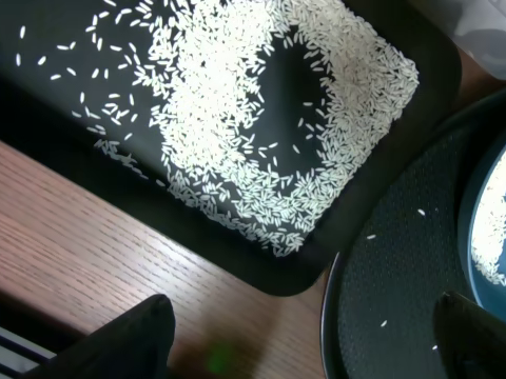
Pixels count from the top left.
How far ahead along the tool axis is the shallow black tray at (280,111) from the TCP? I need it in cm. -> around 16.3 centimetres
Relative to the gripper, how far over to the left or right is the shallow black tray? I need it in cm. -> left by 1.6 centimetres
